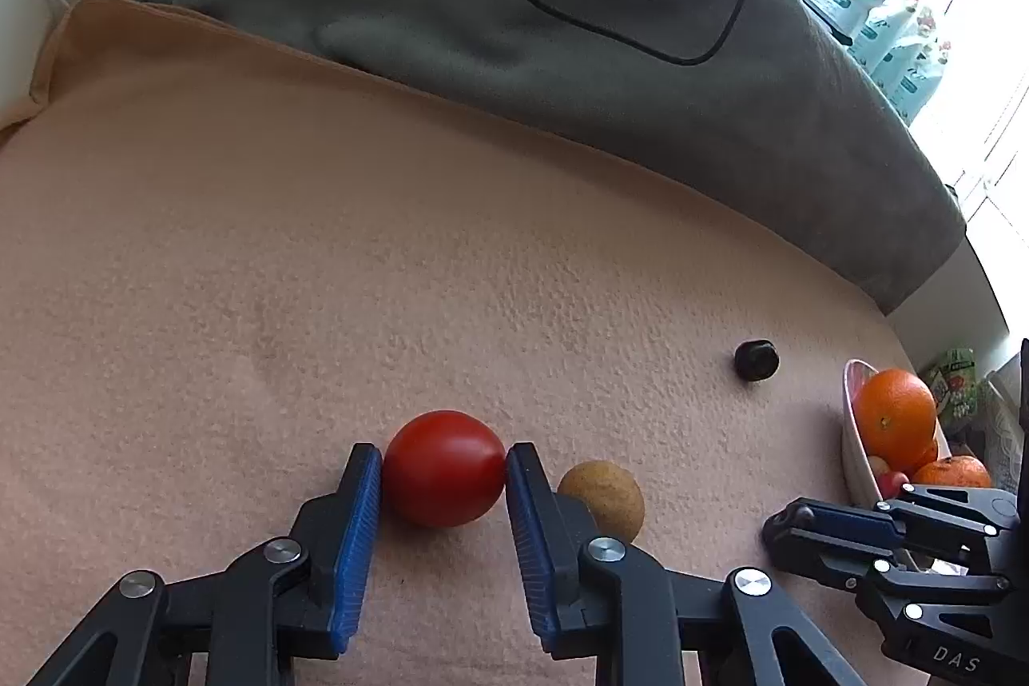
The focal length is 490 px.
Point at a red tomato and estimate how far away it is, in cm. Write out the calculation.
Pixel: (442, 464)
Opposite edges: (443, 410), (443, 527)
Span in the image = 527 − 410 = 117 px
True span ≈ 3.0 cm
Distance from the camera = focal length × true span ÷ span in the image = 490 × 3.0 ÷ 117 = 12.6 cm
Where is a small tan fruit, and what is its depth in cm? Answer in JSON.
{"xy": [611, 493], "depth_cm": 13.0}
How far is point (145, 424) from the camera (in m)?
0.112
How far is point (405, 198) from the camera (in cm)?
21.2
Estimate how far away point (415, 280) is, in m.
0.183
